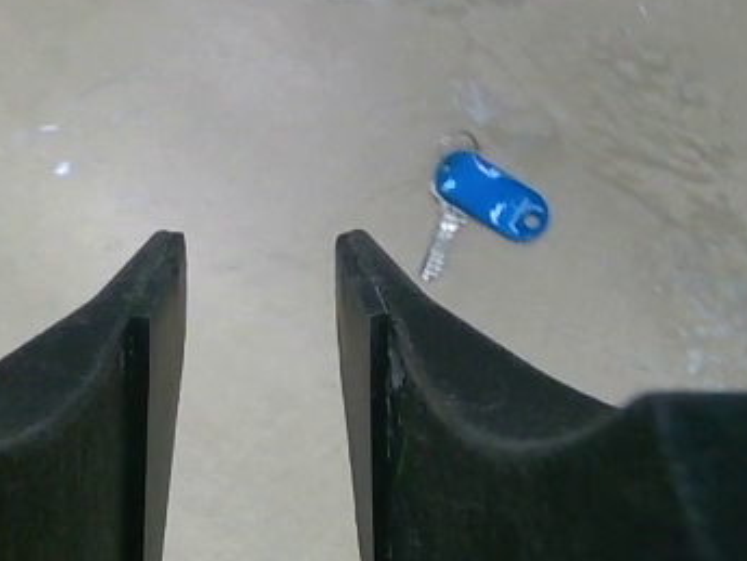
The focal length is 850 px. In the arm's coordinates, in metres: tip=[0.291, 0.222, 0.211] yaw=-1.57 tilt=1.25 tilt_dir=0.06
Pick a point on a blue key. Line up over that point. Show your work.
Blue key: pixel (492, 200)
Spot straight below the gripper: (350, 370)
Error right in the picture ≈ 0.060 m
Error up in the picture ≈ 0.065 m
Picture right, in the arm's axes = (cos(yaw), sin(yaw)) = (cos(-1.57), sin(-1.57)) = (0.001, -1.000)
Picture up, in the arm's axes = (-sin(yaw), cos(yaw)) = (1.000, 0.001)
Move = error right · picture right + error up · picture up = 0.060 · (0.001, -1.000) + 0.065 · (1.000, 0.001) = (0.065, -0.060) m
Goal = tip + move = (0.291, 0.222) + (0.065, -0.060) = (0.356, 0.162) m
Distance to move = √(0.065² + (-0.060)²) = 0.088 m
Already lined up (within 0.02 m)? 0.088 ≥ 0.02, so no
